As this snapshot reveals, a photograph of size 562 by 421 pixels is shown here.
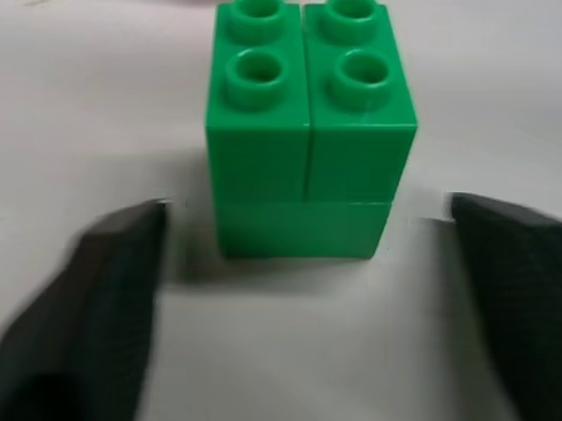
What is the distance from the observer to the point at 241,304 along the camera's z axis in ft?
0.305

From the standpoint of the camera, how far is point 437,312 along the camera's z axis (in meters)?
0.093

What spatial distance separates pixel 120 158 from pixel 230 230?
0.037 metres

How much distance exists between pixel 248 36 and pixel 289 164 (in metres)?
0.024

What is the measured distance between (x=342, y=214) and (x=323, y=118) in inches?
0.82

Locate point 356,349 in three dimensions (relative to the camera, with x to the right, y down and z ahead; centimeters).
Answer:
(1.3, 2.4, 8.9)

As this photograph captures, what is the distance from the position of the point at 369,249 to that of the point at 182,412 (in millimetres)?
44

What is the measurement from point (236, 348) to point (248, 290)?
11mm

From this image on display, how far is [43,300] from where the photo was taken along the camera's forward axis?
0.069 m

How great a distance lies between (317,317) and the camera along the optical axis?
0.092 m

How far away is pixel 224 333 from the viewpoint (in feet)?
0.294

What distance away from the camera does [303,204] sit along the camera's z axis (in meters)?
0.086

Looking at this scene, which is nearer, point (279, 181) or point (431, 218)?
point (279, 181)

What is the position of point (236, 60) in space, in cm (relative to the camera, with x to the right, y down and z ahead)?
(-0.7, -2.4, 7.8)

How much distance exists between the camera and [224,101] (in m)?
0.076

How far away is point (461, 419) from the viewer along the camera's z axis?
82 mm

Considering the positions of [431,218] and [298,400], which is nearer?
[298,400]

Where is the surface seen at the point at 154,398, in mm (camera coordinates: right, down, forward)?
(-21, 31, 82)

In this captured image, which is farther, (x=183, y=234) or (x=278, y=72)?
(x=183, y=234)

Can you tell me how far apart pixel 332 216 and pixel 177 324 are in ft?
0.111

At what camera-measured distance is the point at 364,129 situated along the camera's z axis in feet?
0.242
